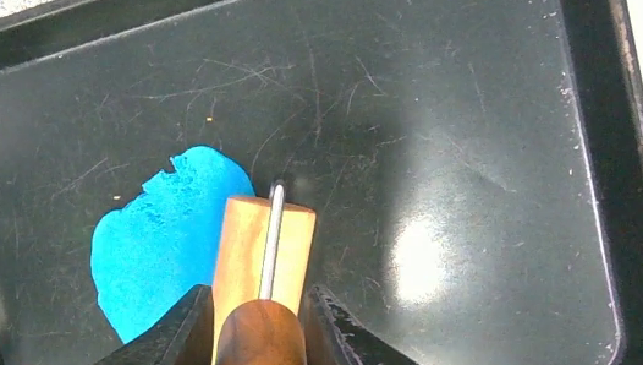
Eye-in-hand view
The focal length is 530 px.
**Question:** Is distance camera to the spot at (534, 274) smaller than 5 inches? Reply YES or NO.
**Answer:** NO

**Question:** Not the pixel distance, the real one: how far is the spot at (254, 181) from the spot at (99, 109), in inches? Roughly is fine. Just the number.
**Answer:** 3

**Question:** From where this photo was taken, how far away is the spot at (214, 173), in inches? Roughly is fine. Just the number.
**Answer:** 10

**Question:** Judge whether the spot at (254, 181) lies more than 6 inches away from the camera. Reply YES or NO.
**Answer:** YES

